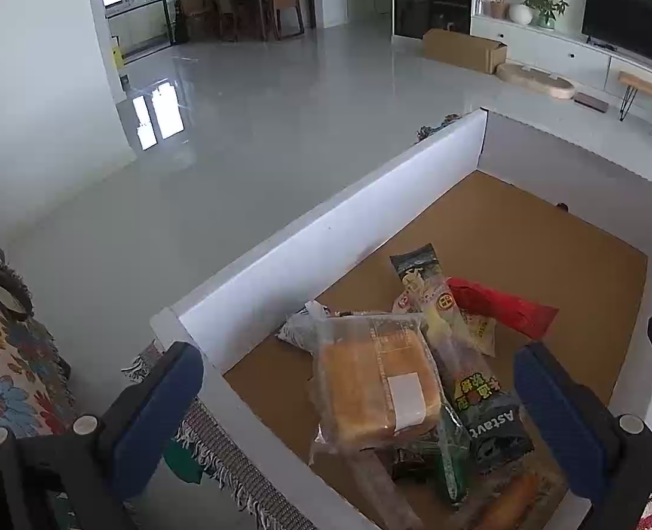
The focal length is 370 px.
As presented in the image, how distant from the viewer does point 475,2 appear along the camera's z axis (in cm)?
222.9

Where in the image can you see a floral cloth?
(5,366)

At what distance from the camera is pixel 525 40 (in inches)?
82.28

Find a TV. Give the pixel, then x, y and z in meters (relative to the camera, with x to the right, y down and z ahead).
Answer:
(638, 22), at (2.143, -1.656, 1.407)

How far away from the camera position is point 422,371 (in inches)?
8.68

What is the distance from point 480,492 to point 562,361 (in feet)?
0.48

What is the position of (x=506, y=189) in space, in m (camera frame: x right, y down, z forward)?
(0.247, -0.101, 0.454)

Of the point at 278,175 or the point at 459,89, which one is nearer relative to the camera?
the point at 278,175

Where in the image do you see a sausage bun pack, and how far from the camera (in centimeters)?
(507,503), 20.3 centimeters

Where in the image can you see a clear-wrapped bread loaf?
[375, 384]

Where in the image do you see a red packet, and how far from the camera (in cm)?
(507, 306), 28.4 cm

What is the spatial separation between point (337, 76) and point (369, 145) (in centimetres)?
104.3

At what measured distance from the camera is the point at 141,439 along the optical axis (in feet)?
0.23

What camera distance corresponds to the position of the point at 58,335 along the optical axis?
1006 millimetres

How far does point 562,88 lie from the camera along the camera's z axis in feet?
6.27

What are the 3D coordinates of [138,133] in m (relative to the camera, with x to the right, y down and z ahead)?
(-1.194, -0.795, 1.995)

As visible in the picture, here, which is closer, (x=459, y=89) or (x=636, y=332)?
(x=636, y=332)

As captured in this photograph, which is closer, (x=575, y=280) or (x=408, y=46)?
(x=575, y=280)

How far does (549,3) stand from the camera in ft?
6.10

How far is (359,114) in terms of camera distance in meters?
1.89

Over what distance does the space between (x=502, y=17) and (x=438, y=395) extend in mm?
3162

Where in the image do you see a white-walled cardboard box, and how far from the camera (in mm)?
[291,240], 292 mm

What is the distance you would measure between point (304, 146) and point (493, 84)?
1508 millimetres
